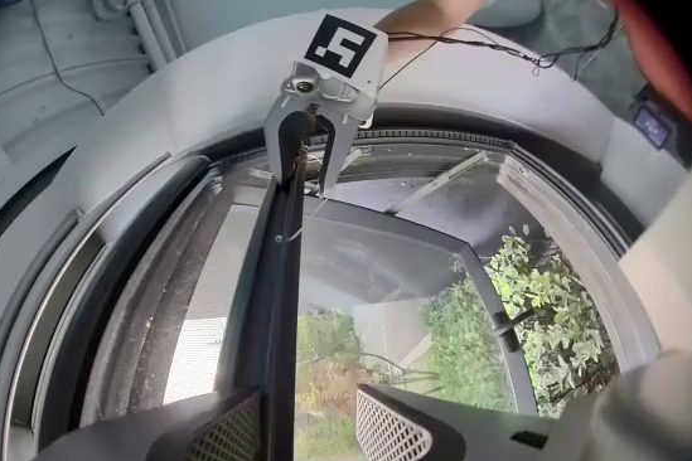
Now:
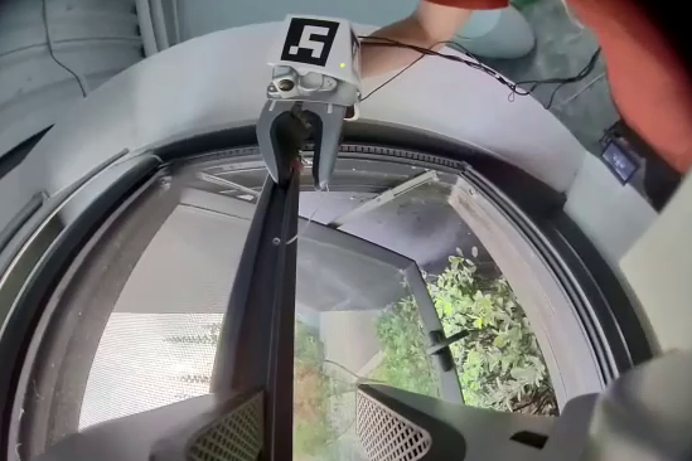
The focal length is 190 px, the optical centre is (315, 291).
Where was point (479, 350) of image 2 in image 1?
[538, 330]
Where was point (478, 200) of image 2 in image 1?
[529, 177]
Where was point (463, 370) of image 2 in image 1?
[524, 351]
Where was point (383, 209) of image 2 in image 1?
[435, 193]
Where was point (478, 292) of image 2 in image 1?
[534, 271]
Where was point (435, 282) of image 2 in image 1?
[488, 264]
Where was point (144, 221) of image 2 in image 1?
[204, 221]
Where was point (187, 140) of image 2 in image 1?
[233, 138]
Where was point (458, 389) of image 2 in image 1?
[525, 370]
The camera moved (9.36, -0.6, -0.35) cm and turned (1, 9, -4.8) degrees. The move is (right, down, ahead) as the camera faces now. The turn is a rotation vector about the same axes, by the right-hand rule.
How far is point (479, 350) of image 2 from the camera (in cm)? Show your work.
Match in image 1: (538, 330)
Lens distortion: too large to triangulate
Depth by eye: about 45.7 cm
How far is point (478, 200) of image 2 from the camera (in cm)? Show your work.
Match in image 1: (529, 177)
Lens distortion: too large to triangulate
Depth by eye: about 34.9 cm
